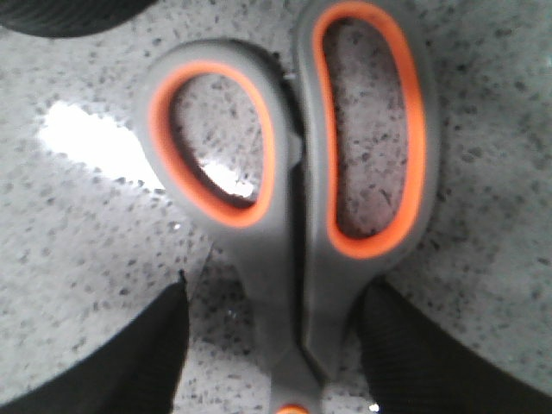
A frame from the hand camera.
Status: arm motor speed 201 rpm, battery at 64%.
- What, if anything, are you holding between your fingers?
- A pair of scissors lies between my two dark fingers, but I can't tell whether they are gripping it.
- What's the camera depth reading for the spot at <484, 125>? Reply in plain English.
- I'd estimate 4.3 inches.
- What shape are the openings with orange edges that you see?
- Elongated, rounded loops
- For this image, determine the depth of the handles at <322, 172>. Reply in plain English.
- That's 4.0 inches.
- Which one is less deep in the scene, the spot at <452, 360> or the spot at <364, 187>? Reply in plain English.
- The spot at <452, 360> is closest.
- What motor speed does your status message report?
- The status message reports an arm motor speed of 201 rpm.
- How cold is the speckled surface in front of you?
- I can't tell its temperature from a photo.
